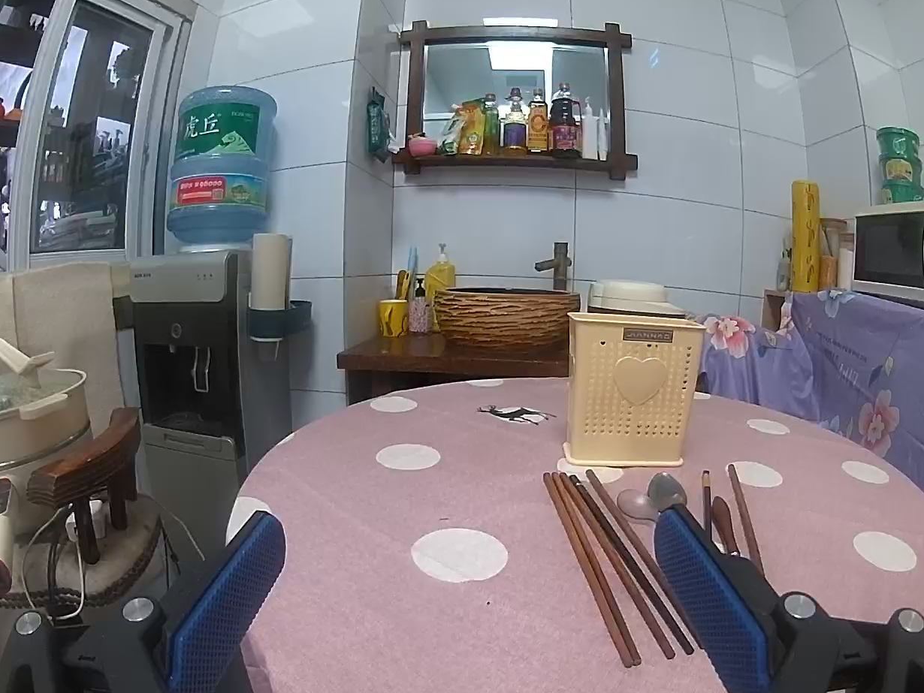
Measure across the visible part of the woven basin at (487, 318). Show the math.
Physical span ≈ 13.7 cm
Opposite edges: (506, 347), (507, 289)
Span in the image = √((507 - 506)² + (347 - 289)²) = 58 px
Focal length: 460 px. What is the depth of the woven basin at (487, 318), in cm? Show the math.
Depth = focal length · physical span / span in the image = 460 · 13.7 / 58 = 108.7 cm
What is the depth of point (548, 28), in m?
1.190
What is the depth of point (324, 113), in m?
1.016
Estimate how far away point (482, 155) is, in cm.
129.1
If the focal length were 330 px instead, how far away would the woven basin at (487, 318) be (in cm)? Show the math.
Depth = focal length · physical span / span in the image = 330 · 13.7 / 58 = 77.9 cm
